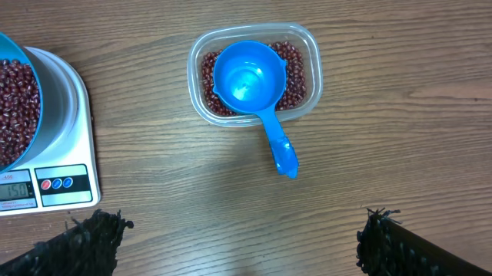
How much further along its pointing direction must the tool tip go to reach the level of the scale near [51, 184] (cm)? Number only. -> 20.5
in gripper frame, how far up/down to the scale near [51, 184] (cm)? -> down 12.7
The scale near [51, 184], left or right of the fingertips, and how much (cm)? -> left 26.2
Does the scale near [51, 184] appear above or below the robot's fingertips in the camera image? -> above
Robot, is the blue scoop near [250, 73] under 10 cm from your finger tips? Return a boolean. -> false
